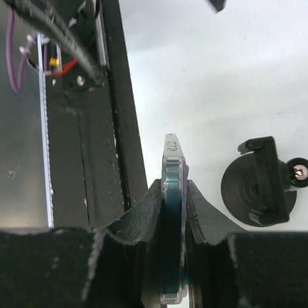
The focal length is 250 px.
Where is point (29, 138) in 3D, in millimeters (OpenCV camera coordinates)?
(-218, -28, 462)

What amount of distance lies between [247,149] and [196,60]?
28.1cm

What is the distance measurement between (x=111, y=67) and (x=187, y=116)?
17.5cm

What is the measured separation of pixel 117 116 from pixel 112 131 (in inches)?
1.31

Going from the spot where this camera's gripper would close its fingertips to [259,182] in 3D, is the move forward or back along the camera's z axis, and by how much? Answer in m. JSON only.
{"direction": "forward", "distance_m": 0.077}

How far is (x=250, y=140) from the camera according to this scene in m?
0.208

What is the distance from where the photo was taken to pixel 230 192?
1.220 ft

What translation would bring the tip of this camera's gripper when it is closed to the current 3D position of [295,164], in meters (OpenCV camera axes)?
(0.111, -0.009, 0.061)

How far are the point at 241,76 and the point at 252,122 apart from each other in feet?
0.276

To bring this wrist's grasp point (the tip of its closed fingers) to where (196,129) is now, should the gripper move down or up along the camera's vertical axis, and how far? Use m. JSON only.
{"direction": "up", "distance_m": 0.059}

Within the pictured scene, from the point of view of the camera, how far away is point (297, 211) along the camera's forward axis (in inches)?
13.98

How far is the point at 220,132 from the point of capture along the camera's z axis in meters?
0.403

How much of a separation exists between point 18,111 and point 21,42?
143 mm

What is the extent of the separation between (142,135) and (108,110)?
0.075 m

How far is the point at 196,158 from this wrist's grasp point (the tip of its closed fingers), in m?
0.259

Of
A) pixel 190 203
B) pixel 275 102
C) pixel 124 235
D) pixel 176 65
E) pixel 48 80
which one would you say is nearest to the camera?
pixel 124 235

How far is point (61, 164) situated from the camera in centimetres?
43.9

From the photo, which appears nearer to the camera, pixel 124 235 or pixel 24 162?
pixel 124 235

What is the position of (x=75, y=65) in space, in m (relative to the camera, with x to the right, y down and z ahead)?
(-0.142, -0.161, 0.468)

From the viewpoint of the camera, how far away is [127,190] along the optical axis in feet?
1.373

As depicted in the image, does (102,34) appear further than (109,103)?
Yes

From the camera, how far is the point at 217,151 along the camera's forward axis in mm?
398

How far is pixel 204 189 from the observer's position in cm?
38.8

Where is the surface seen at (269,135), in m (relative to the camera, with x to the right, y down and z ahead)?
(0.185, -0.030, 0.388)

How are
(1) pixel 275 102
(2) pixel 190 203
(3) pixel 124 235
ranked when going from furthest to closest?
(1) pixel 275 102 > (2) pixel 190 203 > (3) pixel 124 235

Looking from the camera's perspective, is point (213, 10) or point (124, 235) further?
point (213, 10)

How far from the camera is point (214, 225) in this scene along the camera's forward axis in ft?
0.259
